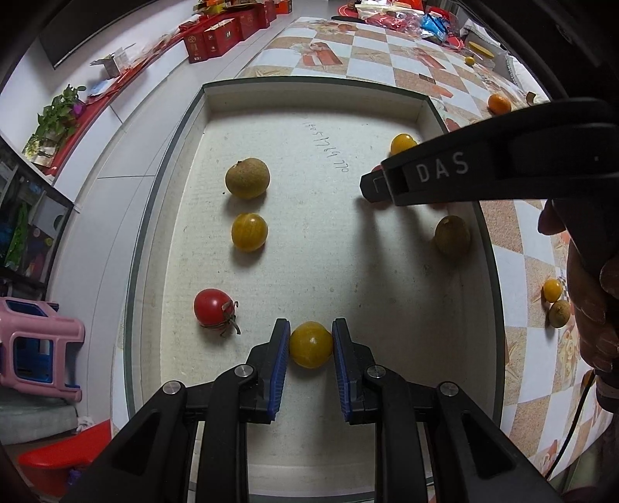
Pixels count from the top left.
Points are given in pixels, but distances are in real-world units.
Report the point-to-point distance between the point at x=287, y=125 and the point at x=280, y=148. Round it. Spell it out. One inch
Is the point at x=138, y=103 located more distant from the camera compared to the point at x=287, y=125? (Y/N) Y
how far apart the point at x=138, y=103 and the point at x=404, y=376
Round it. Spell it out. Seventy inches
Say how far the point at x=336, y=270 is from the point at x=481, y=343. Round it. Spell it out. Four inches
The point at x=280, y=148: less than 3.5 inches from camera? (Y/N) N
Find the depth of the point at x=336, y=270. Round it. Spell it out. Six inches
